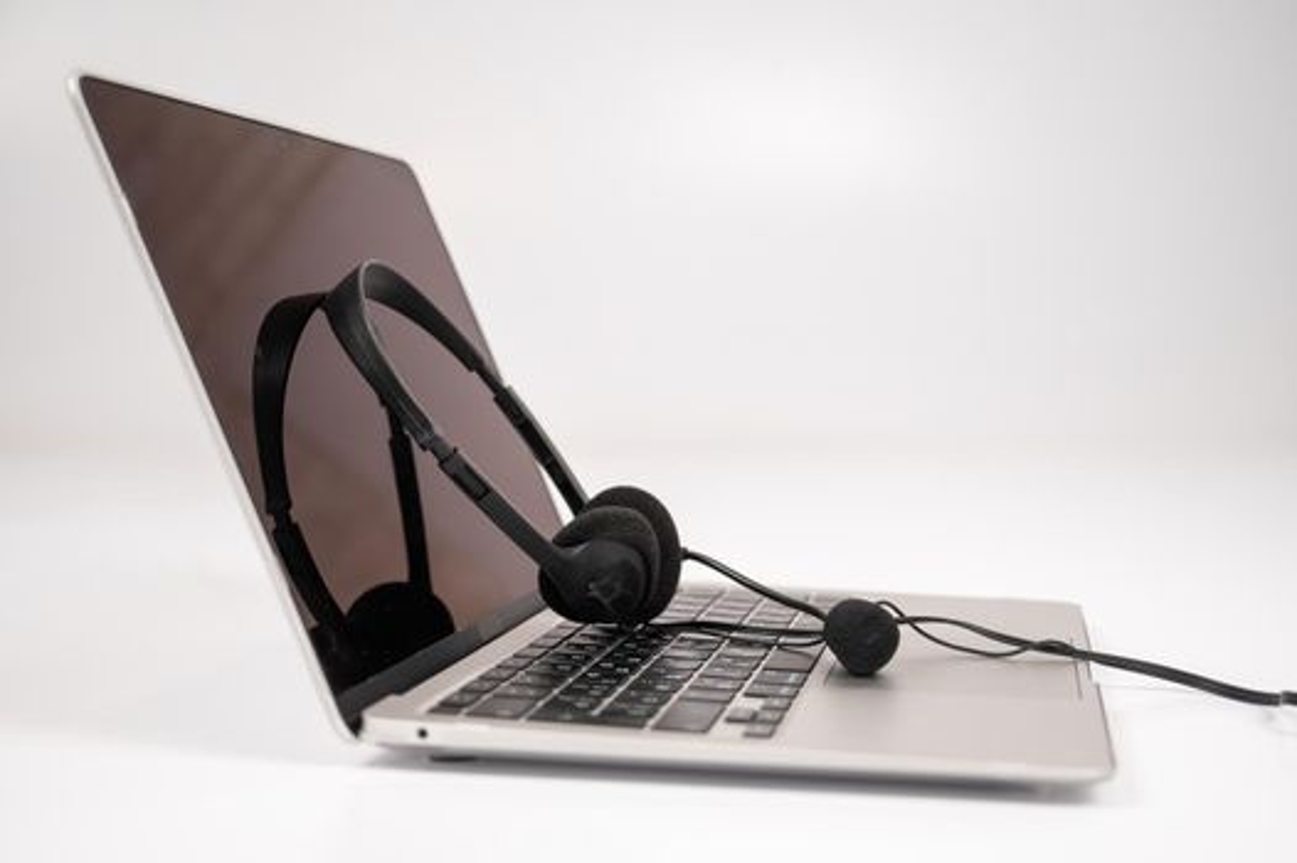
- the headset ear cup at pixel [662, 541] depth estimate: 29.5 inches
- line length the laptop lid at pixel [334, 427] to the headset ear cup at pixel [662, 541]: 4.4 inches
- sensor-to-laptop keyboard at pixel [649, 671] distance: 26.8 inches
- the laptop lid at pixel [334, 427] observed depth: 28.9 inches
- distance camera to pixel [380, 684]: 25.9 inches
- measured depth of pixel [1044, 654]: 28.4 inches
- 3D dist pixel [380, 684] to the laptop keyboard at pixel [649, 671]: 3.1 inches
